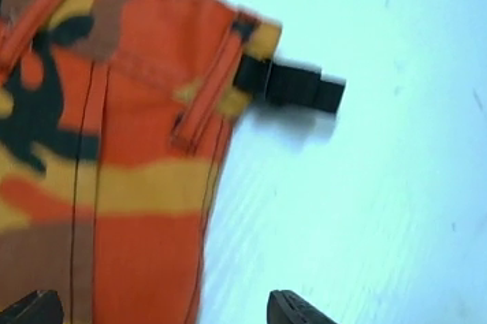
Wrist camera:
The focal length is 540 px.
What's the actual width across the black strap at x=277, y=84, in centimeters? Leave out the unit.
1.4

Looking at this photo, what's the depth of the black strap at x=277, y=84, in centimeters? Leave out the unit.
21.2

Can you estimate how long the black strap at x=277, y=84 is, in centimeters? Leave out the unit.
4.4

